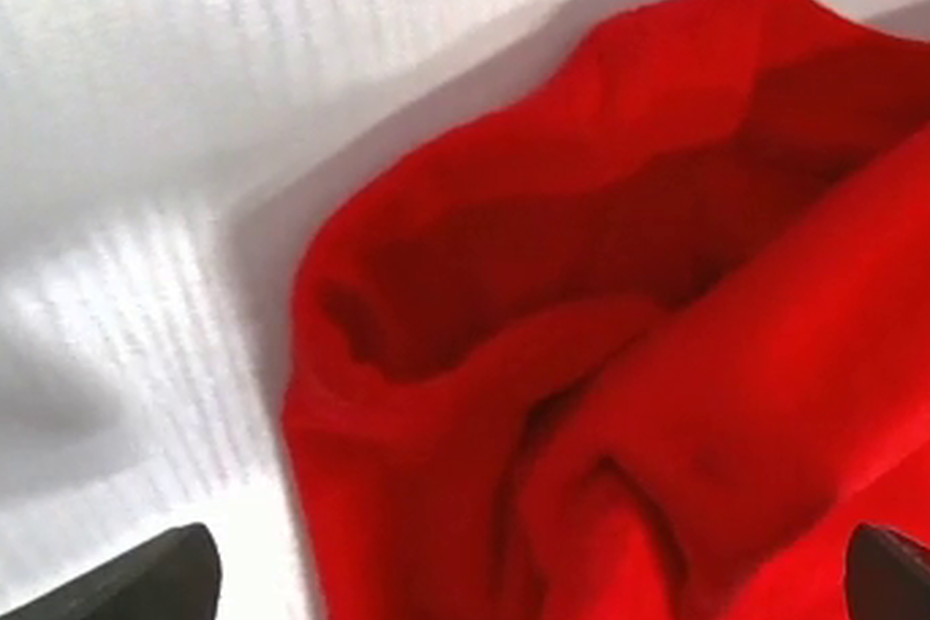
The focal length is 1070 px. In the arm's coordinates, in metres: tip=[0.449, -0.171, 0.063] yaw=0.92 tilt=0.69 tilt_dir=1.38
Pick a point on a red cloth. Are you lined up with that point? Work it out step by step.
Red cloth: pixel (789, 276)
Spot straight below the gripper: (380, 448)
Gap right in the image ~ 0.054 m
Gap up in the image ~ 0.028 m
Image right, in the arm's axes = (cos(yaw), sin(yaw)) = (cos(0.92), sin(0.92)) = (0.606, 0.796)
Image up, in the arm's axes = (-sin(yaw), cos(yaw)) = (-0.796, 0.606)
Move = gap right * image right + gap up * image up = 0.054 * (0.606, 0.796) + 0.028 * (-0.796, 0.606) = (0.010, 0.060) m
Goal = tip + move = (0.449, -0.171) + (0.010, 0.060) = (0.459, -0.111) m
Length of the move = sqrt(0.010**2 + 0.060**2) = 0.061 m
Lined up (within 0.02 m)? 0.061 >= 0.02, so no
